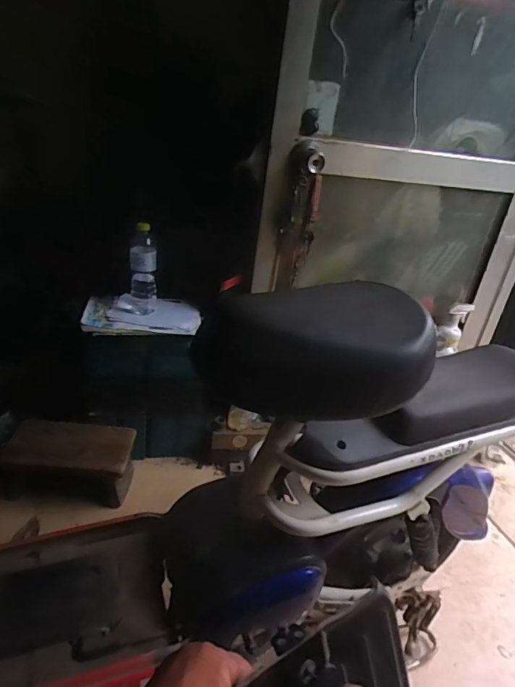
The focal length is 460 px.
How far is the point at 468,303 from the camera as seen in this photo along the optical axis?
4.523 ft

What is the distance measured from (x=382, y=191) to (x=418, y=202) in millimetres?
119

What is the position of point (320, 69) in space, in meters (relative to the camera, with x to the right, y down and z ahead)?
(0.140, -0.612, 1.024)

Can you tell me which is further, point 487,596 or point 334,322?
point 487,596

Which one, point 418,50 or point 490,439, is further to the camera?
point 418,50

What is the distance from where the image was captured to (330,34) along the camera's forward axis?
0.995 metres

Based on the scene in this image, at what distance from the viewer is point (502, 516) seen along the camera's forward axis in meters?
1.302

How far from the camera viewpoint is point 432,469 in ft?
2.220

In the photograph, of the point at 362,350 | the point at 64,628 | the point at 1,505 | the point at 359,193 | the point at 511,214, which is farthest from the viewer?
the point at 511,214

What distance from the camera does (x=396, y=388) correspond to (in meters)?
0.511

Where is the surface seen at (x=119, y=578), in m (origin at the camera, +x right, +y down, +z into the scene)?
(-0.207, 0.353, 0.687)

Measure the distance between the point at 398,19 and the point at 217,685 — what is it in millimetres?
1193

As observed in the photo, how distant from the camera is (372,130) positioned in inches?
42.37

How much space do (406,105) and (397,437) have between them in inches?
33.01

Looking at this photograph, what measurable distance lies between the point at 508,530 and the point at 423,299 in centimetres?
68.3

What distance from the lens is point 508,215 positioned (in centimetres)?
127.2

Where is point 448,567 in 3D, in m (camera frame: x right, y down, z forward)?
(0.465, 0.546, 1.117)

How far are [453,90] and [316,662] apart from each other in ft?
3.927

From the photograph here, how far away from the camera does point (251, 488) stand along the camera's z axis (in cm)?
66.0

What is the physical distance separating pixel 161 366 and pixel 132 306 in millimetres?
180

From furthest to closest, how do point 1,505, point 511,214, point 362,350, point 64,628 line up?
point 511,214 → point 1,505 → point 64,628 → point 362,350

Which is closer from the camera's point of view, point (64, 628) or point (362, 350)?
point (362, 350)

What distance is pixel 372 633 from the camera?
43.9 cm
